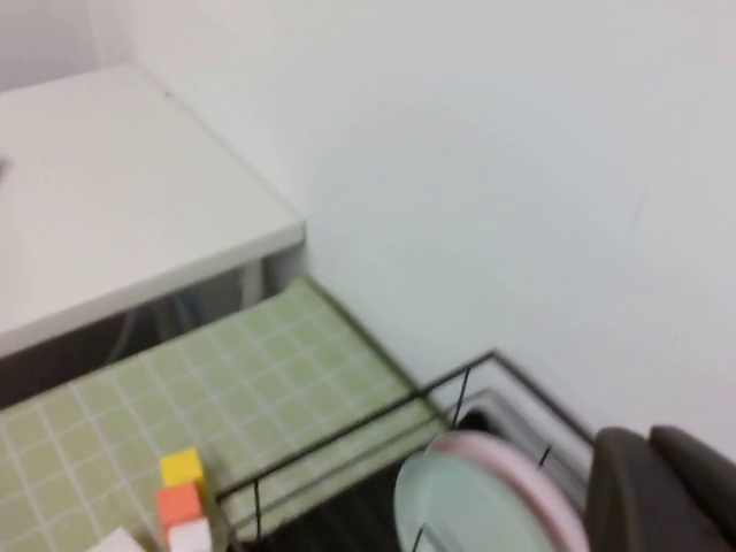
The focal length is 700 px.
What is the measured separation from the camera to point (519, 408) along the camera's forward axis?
0.700 m

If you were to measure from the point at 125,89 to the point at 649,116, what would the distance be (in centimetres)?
101.7

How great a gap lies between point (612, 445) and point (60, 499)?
67.1 centimetres

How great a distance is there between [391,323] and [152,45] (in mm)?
698

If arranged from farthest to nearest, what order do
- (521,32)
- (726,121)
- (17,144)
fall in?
(17,144) → (521,32) → (726,121)

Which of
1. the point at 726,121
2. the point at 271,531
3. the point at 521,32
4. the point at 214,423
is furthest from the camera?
the point at 214,423

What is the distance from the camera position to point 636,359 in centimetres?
54.0

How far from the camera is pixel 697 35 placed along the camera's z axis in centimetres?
40.4

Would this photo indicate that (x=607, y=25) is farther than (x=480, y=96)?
No

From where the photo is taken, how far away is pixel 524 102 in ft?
1.758

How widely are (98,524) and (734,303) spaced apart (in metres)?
0.562

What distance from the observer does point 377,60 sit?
0.677 meters

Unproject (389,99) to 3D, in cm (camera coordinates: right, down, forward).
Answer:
(2.3, -18.8, 68.6)

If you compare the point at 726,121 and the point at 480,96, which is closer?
the point at 726,121

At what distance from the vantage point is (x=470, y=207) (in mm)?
639

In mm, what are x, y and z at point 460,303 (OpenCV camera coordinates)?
(97, 12, 708)

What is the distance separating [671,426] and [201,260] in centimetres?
59.3

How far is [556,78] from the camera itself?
503 mm

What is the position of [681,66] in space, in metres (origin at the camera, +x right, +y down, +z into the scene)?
(0.188, -0.134, 0.419)

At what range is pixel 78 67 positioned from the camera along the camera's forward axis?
143.0 cm

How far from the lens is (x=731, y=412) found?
19.10 inches

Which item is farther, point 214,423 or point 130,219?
point 130,219

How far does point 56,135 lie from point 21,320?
428 millimetres
